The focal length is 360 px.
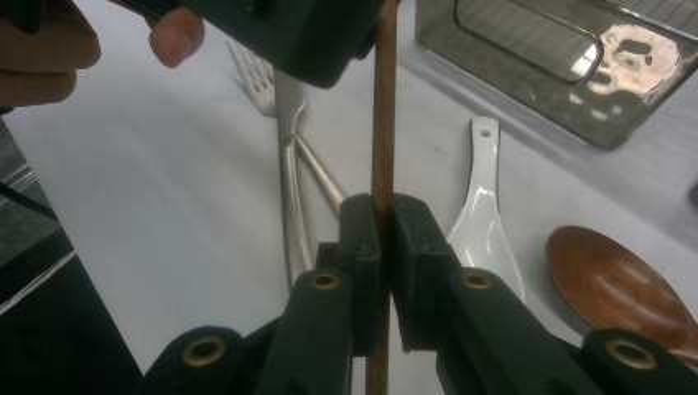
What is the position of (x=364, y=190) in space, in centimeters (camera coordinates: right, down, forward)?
(0.9, -0.5, 21.3)

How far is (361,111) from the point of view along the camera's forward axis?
0.238 meters

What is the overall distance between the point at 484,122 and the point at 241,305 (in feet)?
0.568

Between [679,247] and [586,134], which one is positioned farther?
[586,134]

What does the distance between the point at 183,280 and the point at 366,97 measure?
6.32 inches

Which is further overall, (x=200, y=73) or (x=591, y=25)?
(x=200, y=73)

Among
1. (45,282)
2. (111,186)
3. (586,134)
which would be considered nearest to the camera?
(586,134)

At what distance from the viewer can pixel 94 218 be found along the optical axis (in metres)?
0.226

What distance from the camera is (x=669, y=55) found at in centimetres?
14.7

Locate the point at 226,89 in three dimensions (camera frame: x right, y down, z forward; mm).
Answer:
(-89, -79, 261)

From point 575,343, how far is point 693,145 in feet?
0.448

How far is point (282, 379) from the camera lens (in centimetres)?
4.7

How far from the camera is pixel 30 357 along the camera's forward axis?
0.759 ft

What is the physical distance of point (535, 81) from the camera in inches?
7.98

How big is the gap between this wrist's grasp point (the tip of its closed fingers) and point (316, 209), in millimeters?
101

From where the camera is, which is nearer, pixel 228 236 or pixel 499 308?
pixel 499 308

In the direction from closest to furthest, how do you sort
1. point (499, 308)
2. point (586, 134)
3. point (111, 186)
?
point (499, 308)
point (586, 134)
point (111, 186)

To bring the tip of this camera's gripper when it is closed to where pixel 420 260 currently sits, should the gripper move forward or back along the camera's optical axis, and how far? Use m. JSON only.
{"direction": "back", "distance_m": 0.043}

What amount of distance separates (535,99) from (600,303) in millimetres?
119

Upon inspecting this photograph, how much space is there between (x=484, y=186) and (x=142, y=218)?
0.668 feet

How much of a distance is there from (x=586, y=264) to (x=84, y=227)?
0.927 feet

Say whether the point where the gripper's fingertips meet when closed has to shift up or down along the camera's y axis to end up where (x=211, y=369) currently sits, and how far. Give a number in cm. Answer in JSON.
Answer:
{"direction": "down", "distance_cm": 1.9}

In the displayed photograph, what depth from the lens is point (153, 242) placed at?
0.213m

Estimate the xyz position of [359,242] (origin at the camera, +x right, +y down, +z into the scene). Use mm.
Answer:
(2, 9, 72)

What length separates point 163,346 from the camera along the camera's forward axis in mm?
185

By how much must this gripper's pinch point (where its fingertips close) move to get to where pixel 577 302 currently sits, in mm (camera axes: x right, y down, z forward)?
(94, 40, 47)

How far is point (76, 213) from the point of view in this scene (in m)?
0.229
